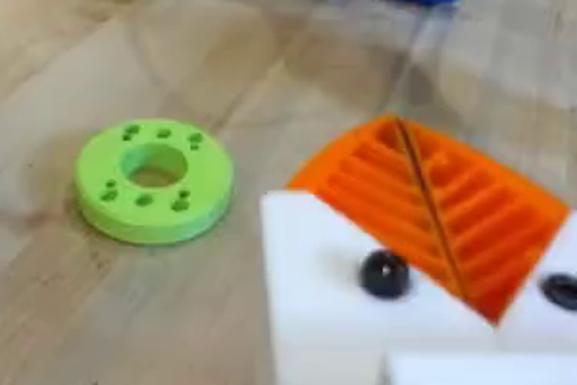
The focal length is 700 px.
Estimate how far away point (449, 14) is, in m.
0.62
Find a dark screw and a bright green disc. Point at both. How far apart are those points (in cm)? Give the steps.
Dark screw: pixel (383, 268), depth: about 10.5 cm
Bright green disc: pixel (152, 168), depth: about 41.1 cm
Gap across the image: about 7.0 cm
Depth gap = 41.1 - 10.5 = 30.6 cm
Distance = sqrt(gap across the image^2 + depth gap^2) = sqrt(7.0^2 + 30.6^2) = 31.4 cm
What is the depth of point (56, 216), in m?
0.38
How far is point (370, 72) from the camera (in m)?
0.53
